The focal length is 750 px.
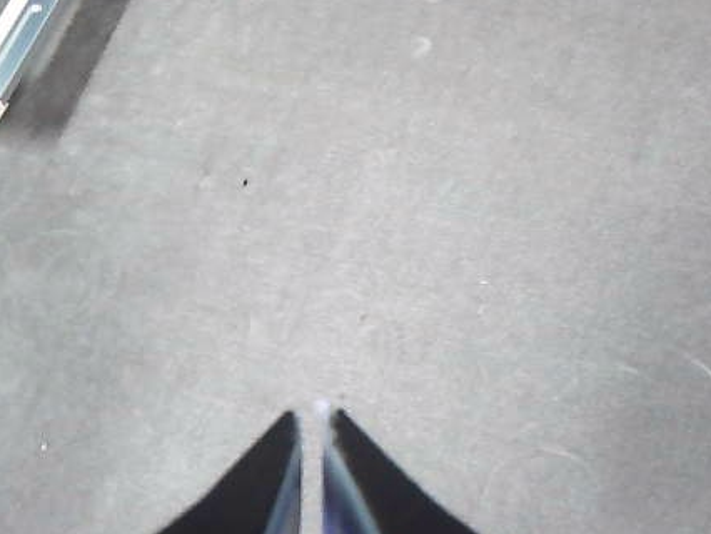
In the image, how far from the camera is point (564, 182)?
38.9cm

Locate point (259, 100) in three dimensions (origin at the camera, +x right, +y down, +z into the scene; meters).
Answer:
(-0.056, -0.096, 0.436)

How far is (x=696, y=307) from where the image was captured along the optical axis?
0.354 m

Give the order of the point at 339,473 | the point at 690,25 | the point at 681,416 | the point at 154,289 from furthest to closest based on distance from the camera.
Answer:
the point at 690,25, the point at 154,289, the point at 681,416, the point at 339,473

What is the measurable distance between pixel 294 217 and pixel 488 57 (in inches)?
5.64

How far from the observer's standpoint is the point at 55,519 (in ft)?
1.125

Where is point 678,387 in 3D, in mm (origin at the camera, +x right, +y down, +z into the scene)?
(142, 53, 339)

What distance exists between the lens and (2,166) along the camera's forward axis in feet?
1.436

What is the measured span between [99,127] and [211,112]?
68 mm

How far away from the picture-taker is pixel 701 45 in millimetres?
415

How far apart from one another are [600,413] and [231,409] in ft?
0.553

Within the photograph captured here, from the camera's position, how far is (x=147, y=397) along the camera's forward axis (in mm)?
364

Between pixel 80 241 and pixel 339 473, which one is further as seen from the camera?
pixel 80 241

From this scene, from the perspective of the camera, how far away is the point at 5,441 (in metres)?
0.362

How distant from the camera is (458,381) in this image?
351 millimetres

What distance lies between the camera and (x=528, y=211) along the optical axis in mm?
385

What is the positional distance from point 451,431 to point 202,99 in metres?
0.241

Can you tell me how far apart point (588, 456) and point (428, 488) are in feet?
0.231

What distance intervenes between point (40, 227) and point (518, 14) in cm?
29.7

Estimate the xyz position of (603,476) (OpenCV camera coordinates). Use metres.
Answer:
(0.105, 0.089, 0.326)

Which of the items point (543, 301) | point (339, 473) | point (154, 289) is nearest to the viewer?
point (339, 473)

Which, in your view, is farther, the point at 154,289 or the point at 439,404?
the point at 154,289

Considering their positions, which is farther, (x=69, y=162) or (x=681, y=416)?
(x=69, y=162)
